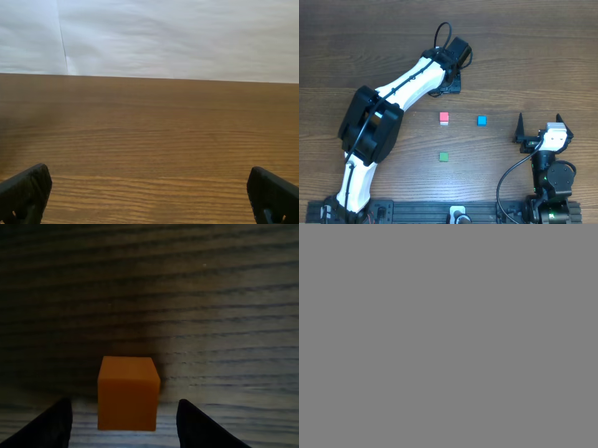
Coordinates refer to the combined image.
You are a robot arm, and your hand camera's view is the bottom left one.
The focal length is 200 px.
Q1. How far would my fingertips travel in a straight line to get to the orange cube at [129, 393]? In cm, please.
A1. 1.8

